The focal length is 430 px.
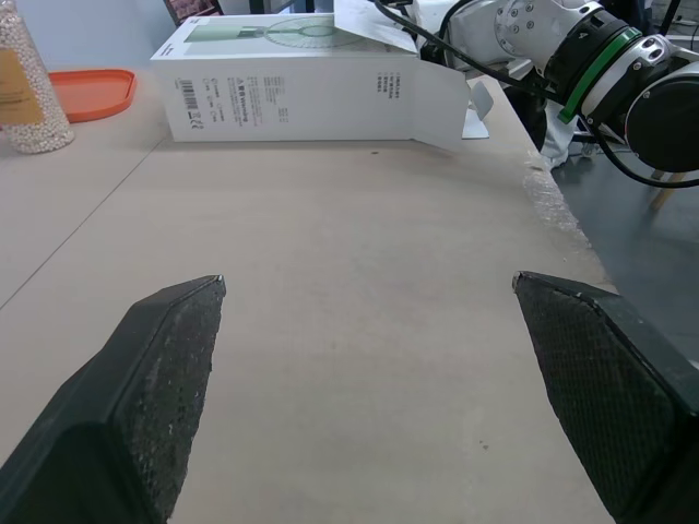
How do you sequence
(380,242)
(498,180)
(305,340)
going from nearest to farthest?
1. (305,340)
2. (380,242)
3. (498,180)

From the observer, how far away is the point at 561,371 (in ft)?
0.270

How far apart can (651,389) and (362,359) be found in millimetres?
183

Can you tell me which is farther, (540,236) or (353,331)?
(540,236)

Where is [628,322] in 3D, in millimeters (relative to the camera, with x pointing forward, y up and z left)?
(70, -10, -45)

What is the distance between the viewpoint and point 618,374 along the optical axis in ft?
0.219

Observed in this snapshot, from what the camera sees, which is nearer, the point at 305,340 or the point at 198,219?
the point at 305,340

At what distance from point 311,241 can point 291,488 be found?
17.7cm

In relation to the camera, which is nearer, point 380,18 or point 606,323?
point 606,323

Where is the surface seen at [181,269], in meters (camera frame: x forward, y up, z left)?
(0.292, -0.006, 0.116)

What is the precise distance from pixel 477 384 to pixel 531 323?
139mm

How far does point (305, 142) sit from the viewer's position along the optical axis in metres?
0.446

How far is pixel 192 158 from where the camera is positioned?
424mm

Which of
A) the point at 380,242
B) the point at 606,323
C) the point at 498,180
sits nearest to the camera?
the point at 606,323

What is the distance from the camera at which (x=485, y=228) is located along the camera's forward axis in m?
0.338

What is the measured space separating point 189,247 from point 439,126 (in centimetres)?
25.4

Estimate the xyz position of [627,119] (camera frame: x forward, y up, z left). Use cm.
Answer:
(29.6, 9.8, -19.2)

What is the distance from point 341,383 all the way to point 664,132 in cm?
26.9

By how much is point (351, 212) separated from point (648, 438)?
0.985ft

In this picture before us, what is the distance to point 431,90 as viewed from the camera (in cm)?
38.6

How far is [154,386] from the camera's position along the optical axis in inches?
2.50

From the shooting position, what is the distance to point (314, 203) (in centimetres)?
36.1

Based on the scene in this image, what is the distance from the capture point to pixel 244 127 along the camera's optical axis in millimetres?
401
